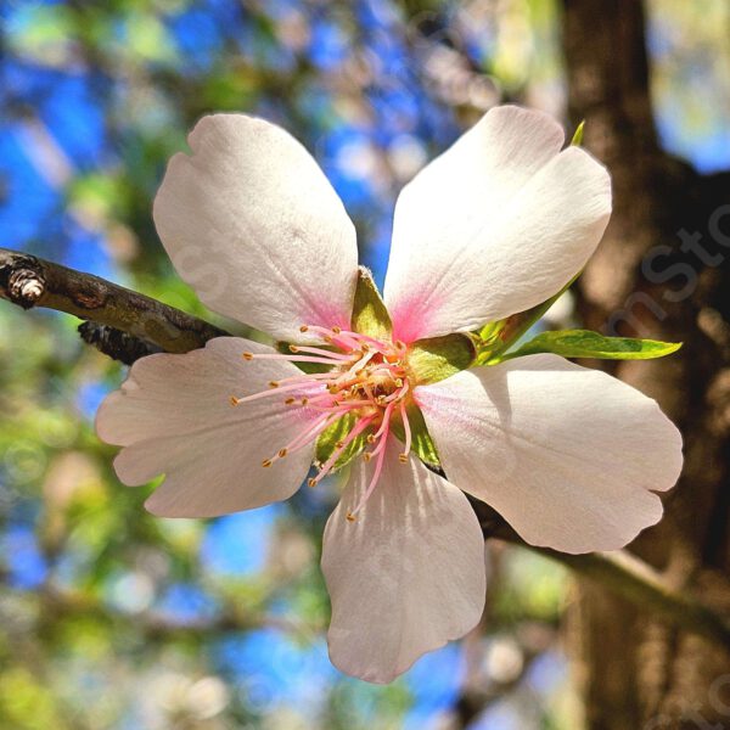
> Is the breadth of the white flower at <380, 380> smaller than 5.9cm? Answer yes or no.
yes
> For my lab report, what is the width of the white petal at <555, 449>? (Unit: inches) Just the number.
0.5
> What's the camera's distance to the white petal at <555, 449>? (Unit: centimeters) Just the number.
9.3
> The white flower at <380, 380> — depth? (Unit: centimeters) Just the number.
10.2
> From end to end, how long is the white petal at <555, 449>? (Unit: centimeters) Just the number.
1.8
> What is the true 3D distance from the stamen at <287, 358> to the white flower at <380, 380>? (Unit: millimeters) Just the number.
7
